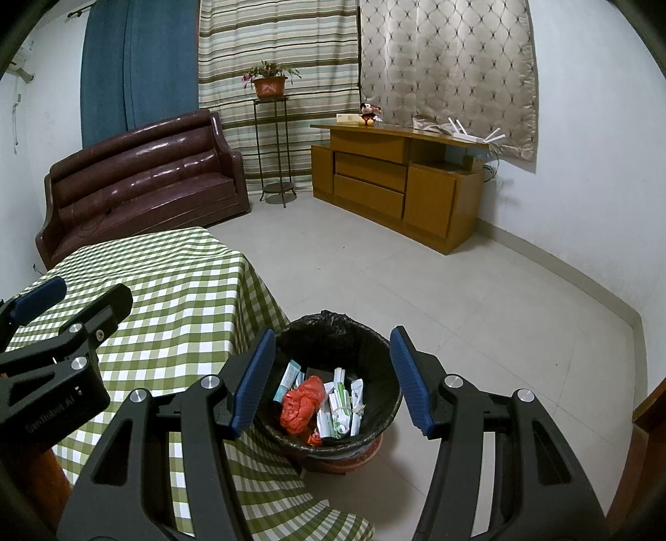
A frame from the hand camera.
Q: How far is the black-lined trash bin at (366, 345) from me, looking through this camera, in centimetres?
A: 39.9 centimetres, roughly.
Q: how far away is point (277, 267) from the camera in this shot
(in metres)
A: Somewhere near 1.404 metres.
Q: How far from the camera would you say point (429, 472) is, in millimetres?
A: Its depth is about 537 millimetres.
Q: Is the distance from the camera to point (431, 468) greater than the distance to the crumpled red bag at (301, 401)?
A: Yep
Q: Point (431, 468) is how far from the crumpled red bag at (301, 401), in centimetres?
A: Around 55.6 centimetres, point to point.
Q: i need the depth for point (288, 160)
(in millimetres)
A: 2184 millimetres from the camera.
